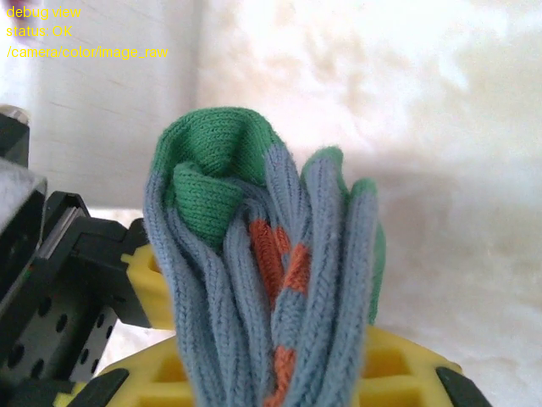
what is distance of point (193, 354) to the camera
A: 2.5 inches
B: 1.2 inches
A
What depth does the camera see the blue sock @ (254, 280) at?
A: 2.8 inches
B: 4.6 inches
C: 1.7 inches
A
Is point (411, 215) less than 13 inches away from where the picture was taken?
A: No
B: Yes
B
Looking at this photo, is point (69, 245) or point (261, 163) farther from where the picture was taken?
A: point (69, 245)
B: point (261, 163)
A
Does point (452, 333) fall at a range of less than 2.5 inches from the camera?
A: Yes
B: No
B
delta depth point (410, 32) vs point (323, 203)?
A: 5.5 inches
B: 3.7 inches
B
